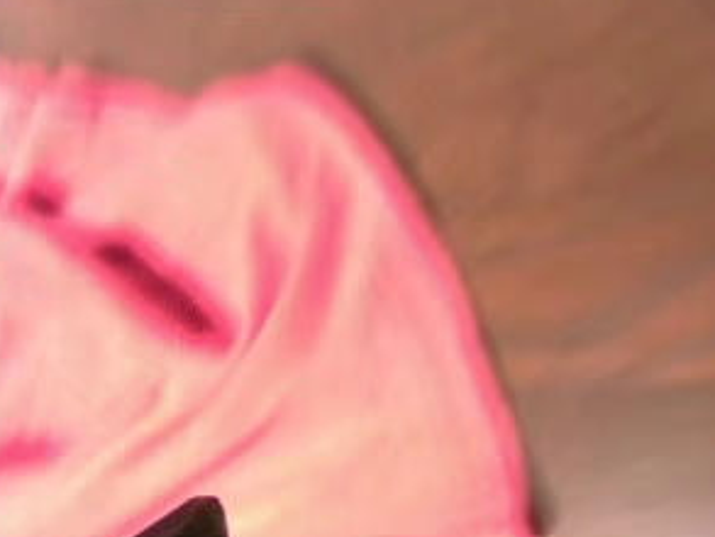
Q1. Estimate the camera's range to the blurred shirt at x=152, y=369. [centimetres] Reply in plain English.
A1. Estimated at 37.7cm.

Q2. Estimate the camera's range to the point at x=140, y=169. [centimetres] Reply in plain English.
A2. Estimated at 39.3cm.

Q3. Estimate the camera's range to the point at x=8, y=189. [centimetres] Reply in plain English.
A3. Estimated at 45.8cm.

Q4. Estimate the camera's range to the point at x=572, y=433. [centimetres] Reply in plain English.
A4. Estimated at 25.0cm.

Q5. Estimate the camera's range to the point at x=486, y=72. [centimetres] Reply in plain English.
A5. Estimated at 27.9cm.

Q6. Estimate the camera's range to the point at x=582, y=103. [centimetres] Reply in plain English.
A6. Estimated at 25.5cm.

